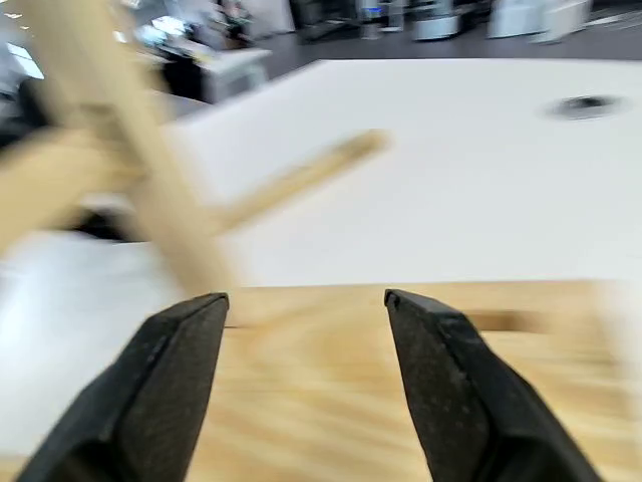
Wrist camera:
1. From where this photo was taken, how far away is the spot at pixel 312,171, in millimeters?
349 millimeters
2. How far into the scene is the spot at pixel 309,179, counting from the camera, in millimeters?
340 millimeters
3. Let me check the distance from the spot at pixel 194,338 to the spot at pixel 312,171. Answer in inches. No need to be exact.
12 inches
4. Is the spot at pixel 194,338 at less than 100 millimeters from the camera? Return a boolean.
True
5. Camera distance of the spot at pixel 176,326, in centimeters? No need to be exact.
7 centimeters
